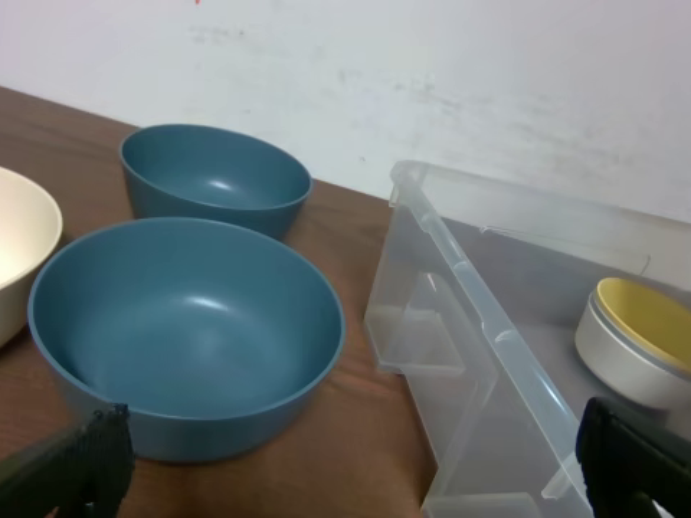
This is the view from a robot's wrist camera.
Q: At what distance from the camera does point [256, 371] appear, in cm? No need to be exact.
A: 31 cm
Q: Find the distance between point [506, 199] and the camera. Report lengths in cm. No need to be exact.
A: 38 cm
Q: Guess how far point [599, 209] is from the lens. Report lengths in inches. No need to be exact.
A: 16 in
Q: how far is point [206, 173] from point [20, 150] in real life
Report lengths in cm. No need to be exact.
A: 18 cm
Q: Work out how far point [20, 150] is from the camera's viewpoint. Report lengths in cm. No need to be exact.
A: 46 cm
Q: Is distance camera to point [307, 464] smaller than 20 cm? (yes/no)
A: No
